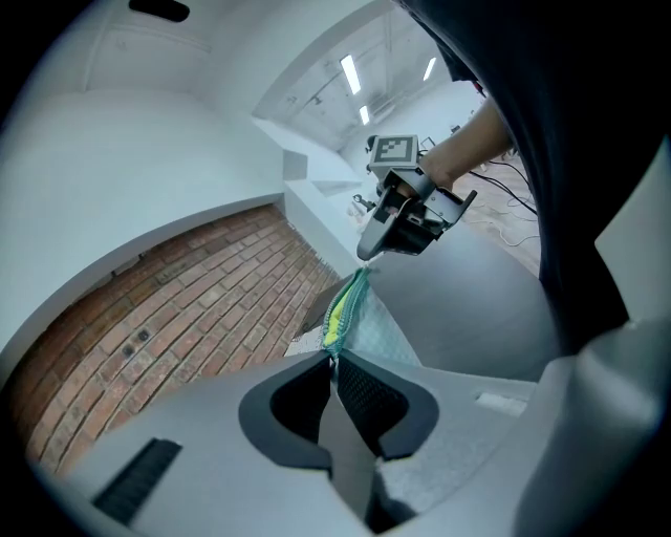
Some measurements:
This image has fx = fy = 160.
How far back from the lens is the spot at pixel column 225, row 275, in cm? Digits only.
61
Tell me whether the spot at pixel column 215, row 368 is closer to the camera than the spot at pixel column 235, row 284. Reply YES or NO.
YES
Could you check which is nearer to the camera, the spot at pixel column 247, row 166 or the spot at pixel column 352, row 130?
spot at pixel column 247, row 166
If I'm looking through this camera, how far away is the spot at pixel column 267, row 350, in cm? Digits only.
58
please estimate depth for the spot at pixel column 271, row 162
(Unit: cm) Digits only.
93
